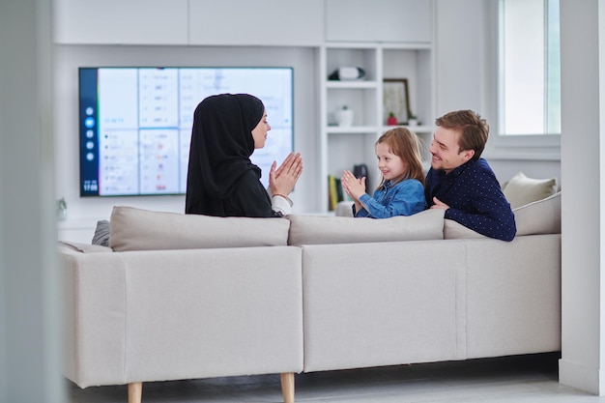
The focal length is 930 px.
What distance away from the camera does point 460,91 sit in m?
7.18

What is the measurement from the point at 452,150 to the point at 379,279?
68cm

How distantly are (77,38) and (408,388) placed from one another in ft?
13.3

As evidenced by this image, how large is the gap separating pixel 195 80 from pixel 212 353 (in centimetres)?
407

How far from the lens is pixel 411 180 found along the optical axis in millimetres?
3887

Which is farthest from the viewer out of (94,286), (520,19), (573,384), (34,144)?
(520,19)

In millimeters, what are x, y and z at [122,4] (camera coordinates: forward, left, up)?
(6730, 1298, 1420)

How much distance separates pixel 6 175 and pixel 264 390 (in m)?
2.71

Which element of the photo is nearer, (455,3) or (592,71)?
(592,71)

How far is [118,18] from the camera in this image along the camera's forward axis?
673 cm

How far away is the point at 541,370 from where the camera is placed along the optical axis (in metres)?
4.11

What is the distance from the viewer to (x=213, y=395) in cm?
371

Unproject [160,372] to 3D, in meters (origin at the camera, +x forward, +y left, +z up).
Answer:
(3.31, 0.50, -0.61)

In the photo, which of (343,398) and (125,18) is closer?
(343,398)

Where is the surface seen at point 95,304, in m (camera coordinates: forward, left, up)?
(3.21, 0.71, -0.35)

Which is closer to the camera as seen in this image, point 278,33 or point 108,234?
point 108,234

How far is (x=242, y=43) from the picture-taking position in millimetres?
6984

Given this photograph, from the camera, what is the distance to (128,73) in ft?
23.0

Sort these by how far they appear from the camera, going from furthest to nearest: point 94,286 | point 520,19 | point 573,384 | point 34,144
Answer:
point 520,19, point 573,384, point 94,286, point 34,144

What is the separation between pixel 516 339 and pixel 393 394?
21.8 inches

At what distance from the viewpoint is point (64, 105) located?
699cm

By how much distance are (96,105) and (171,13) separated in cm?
89

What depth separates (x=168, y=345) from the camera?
3312 mm
